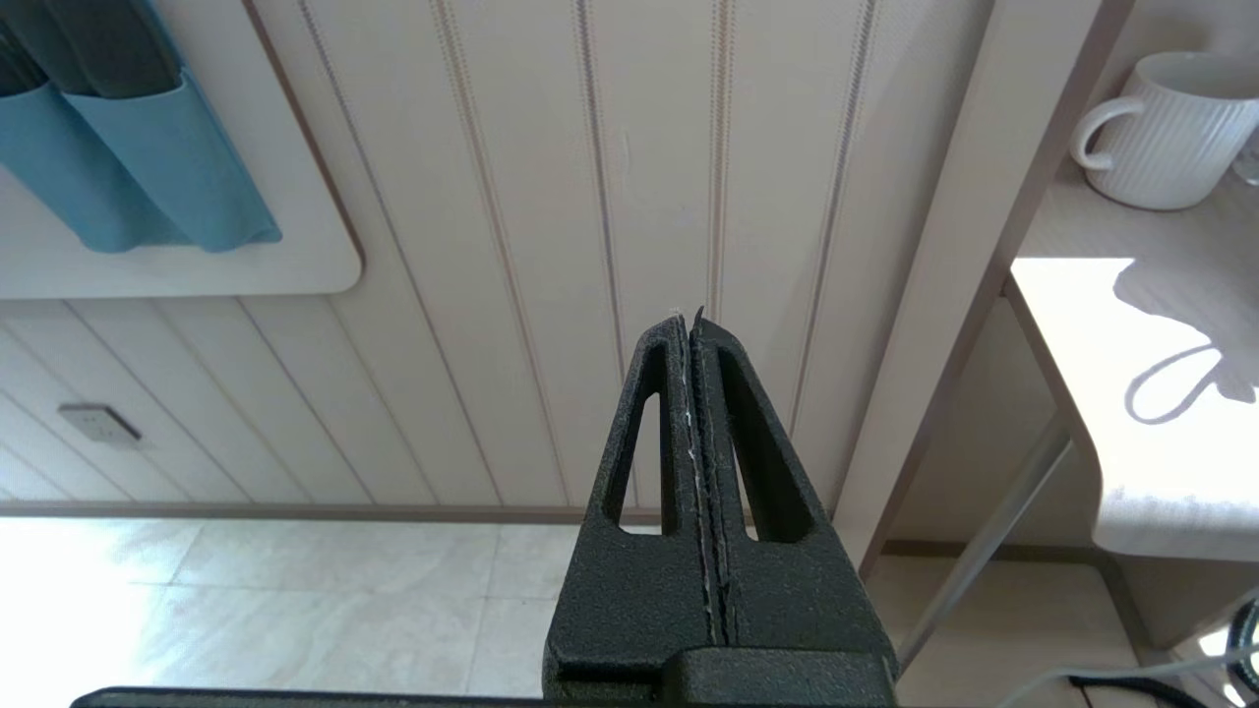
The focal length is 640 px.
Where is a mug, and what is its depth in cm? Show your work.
Position in the image: (1170, 129)
Edges: (1129, 77), (1224, 172)
Size in pixels = √((1224 − 1129)² + (172 − 77)²) = 134 px
Actual size ≈ 10.6 cm
Distance from the camera = focal length × actual size ÷ size in pixels = 640 × 10.6 ÷ 134 = 50.6 cm
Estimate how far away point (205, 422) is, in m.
1.027
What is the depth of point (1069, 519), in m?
1.031
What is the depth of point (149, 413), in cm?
102.0
